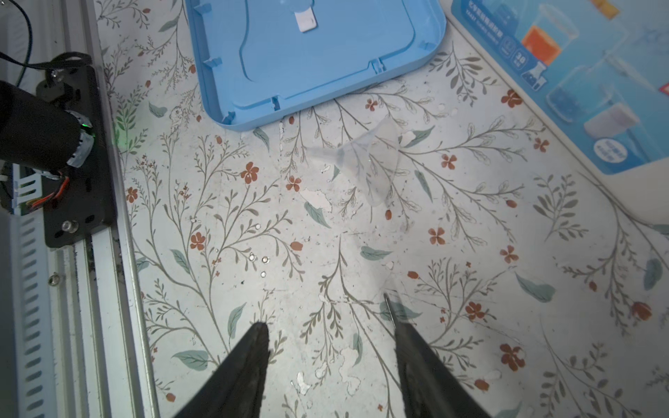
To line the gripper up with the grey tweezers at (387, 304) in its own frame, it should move 45 millimeters right and 60 millimeters down.
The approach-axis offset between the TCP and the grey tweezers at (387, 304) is 68 millimeters.
